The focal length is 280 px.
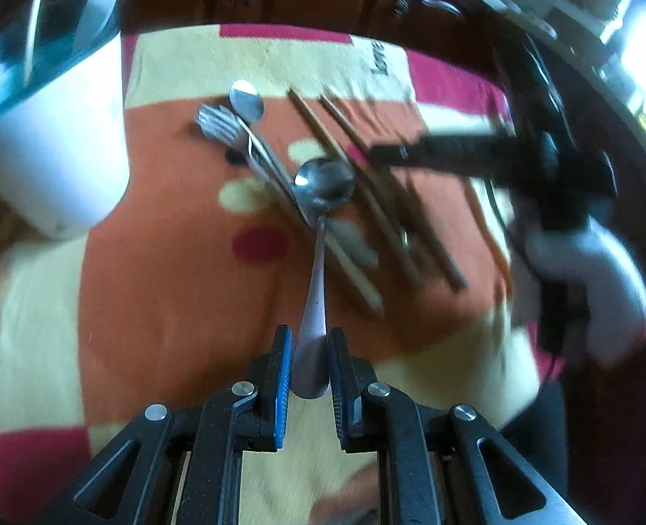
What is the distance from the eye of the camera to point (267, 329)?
5.96 inches

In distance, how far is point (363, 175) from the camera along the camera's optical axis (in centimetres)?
22.7

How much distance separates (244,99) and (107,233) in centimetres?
16.4

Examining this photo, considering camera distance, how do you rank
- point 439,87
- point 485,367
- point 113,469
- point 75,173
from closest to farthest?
1. point 113,469
2. point 75,173
3. point 485,367
4. point 439,87

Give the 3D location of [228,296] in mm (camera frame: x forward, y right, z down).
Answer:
(154, -53, 19)

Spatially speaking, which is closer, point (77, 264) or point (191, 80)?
point (77, 264)

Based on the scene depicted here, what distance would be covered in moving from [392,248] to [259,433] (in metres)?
0.162

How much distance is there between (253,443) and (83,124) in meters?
0.156

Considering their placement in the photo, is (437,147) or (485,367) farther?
(485,367)

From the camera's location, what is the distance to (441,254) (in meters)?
0.212

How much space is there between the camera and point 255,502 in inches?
4.10

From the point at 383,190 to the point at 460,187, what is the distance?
10.2 cm

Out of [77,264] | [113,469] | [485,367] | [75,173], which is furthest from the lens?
[485,367]

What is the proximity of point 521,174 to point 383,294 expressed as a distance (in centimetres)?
11.4

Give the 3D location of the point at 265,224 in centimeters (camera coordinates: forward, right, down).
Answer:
(18.2, -3.7, -2.5)

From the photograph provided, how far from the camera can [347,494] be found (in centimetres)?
11.8

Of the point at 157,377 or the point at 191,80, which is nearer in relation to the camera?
the point at 157,377

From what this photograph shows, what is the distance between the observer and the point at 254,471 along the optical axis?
0.113m

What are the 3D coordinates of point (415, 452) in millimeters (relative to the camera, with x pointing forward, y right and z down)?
(53, 22, 44)

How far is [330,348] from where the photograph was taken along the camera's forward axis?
0.360 ft

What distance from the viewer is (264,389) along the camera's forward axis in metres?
0.079

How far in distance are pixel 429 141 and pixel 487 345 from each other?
0.153 metres

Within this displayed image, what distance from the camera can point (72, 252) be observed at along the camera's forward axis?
0.437 ft
